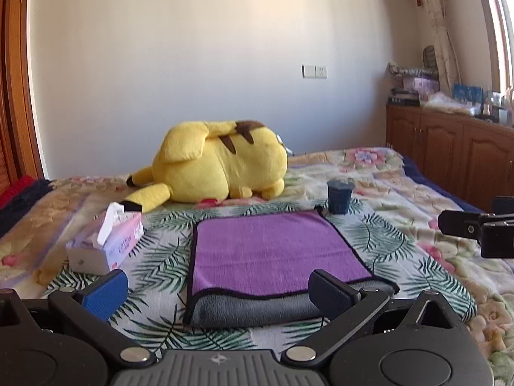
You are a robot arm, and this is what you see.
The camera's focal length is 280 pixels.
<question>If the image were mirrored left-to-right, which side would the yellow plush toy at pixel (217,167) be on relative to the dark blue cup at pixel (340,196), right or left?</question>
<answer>Right</answer>
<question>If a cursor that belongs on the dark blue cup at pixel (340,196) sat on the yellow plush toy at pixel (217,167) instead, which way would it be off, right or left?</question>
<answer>Left</answer>
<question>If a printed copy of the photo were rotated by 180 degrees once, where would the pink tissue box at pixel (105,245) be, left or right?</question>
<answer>Right</answer>
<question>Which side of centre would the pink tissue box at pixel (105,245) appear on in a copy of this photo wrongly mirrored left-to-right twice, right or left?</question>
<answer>Left</answer>
